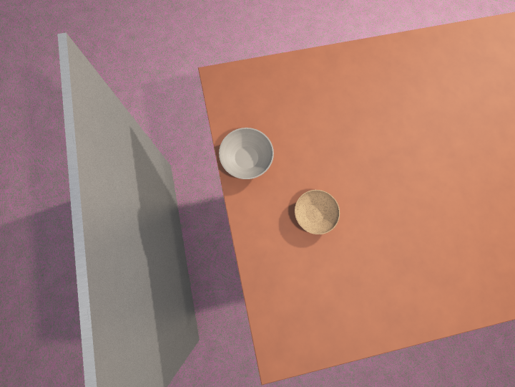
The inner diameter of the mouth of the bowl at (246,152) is 14 cm.
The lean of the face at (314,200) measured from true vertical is 60 deg.
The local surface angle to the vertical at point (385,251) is 90 deg.
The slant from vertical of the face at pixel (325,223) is 58 deg.
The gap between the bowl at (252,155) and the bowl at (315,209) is 11 cm.
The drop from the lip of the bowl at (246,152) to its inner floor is 4 cm.
